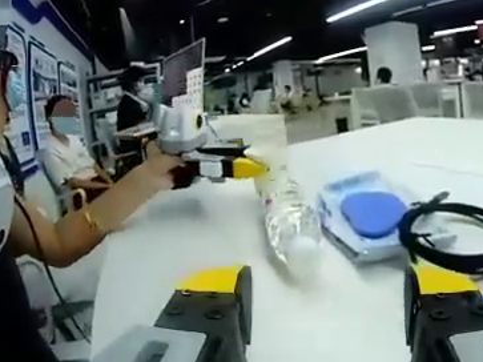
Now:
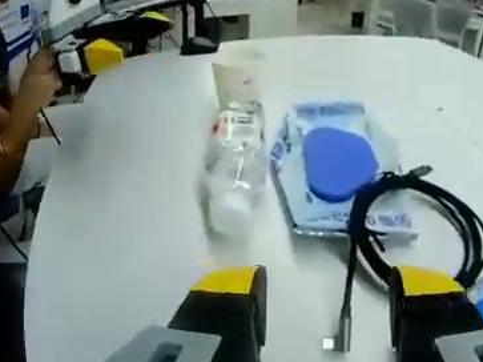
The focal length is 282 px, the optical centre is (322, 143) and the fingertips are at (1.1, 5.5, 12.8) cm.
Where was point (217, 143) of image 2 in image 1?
[273, 208]
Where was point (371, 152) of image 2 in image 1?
[397, 198]
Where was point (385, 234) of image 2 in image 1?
[431, 237]
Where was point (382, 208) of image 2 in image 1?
[422, 226]
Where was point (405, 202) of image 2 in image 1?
[438, 221]
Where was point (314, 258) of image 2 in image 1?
[379, 276]
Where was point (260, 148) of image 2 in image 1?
[309, 207]
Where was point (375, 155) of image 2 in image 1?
[401, 199]
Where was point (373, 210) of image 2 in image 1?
[415, 228]
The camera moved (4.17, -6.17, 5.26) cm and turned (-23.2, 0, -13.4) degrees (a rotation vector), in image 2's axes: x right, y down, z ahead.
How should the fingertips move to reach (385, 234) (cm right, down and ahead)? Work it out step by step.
Same point in image 1: (431, 237)
Lens distortion: too large to triangulate
Depth by eye ≈ 21.4 cm
Right of the camera ≈ 5.0 cm
Down from the camera ≈ 7.3 cm
Offset = (right, down, depth) - fingertips = (5.0, 7.3, 21.4) - (1.1, 5.5, 12.8) = (3.9, 1.8, 8.6) cm
Between the fingers? no
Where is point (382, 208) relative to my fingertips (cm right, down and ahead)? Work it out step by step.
Same point in image 1: (422, 226)
Lens distortion: too large to triangulate
Depth by eye ≈ 23.9 cm
Right of the camera ≈ 5.2 cm
Down from the camera ≈ 5.7 cm
Offset = (right, down, depth) - fingertips = (5.2, 5.7, 23.9) - (1.1, 5.5, 12.8) = (4.1, 0.2, 11.1) cm
Between the fingers? no
